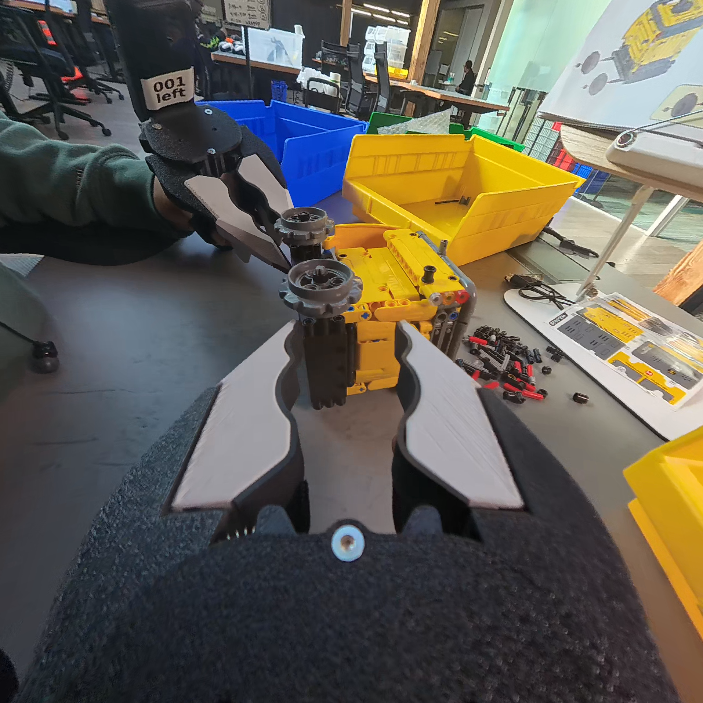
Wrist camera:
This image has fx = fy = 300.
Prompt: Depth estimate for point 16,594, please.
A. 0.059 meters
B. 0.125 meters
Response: B

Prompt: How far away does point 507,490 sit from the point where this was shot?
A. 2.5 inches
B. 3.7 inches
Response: A

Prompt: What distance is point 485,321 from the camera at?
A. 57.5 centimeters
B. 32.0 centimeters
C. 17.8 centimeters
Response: B

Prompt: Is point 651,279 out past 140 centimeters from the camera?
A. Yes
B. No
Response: A

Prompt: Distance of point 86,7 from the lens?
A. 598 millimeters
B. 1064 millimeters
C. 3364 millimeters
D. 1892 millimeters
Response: C

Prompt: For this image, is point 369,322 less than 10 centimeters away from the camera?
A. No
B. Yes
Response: A

